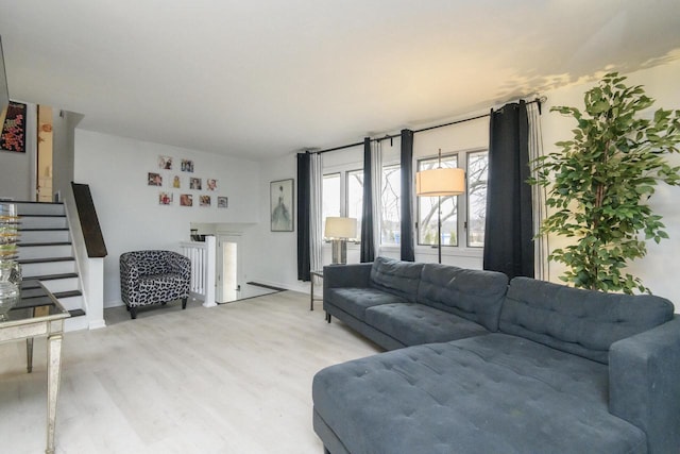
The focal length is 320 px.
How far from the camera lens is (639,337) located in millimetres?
1386

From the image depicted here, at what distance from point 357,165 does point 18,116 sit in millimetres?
6284

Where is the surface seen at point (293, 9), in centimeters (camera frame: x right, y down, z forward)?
(-28, -134, 199)

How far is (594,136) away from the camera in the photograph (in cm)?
238

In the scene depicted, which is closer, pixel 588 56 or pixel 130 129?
pixel 588 56

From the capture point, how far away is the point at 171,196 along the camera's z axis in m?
5.48

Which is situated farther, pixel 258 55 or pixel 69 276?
pixel 69 276

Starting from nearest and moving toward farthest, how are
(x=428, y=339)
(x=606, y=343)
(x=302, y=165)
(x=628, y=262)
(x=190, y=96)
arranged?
(x=606, y=343)
(x=428, y=339)
(x=628, y=262)
(x=190, y=96)
(x=302, y=165)

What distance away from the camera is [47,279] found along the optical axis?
3.83 meters

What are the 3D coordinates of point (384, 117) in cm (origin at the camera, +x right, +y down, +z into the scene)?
(53, -132, 392)

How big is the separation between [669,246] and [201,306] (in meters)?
5.25

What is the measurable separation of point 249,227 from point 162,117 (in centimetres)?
322

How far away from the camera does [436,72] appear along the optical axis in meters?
2.78

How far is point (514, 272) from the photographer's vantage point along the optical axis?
3270 millimetres

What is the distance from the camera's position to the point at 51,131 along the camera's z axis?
6164 millimetres

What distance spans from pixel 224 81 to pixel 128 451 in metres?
2.82

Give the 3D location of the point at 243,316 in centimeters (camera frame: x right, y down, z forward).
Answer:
(-126, 117, 426)

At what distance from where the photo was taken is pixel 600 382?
1513 mm

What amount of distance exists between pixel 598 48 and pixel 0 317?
403 cm

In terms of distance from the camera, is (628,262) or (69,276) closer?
(628,262)

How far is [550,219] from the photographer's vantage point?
8.42ft

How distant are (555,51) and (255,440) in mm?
3327

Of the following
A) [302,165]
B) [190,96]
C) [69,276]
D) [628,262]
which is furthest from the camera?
[302,165]
